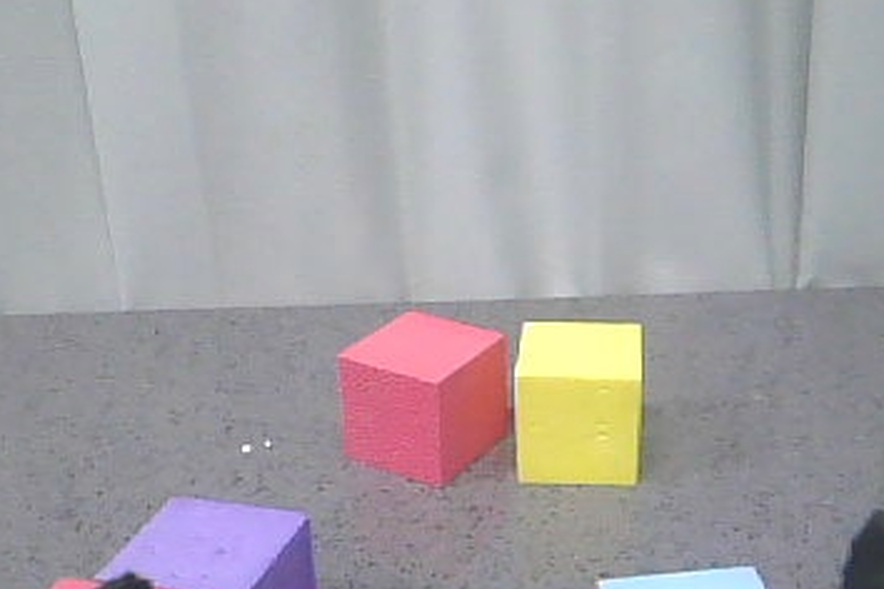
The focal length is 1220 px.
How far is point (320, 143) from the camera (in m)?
0.755
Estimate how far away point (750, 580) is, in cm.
44.2
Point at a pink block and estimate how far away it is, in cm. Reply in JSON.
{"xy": [425, 378], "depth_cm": 58.2}
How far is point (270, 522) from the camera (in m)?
0.478
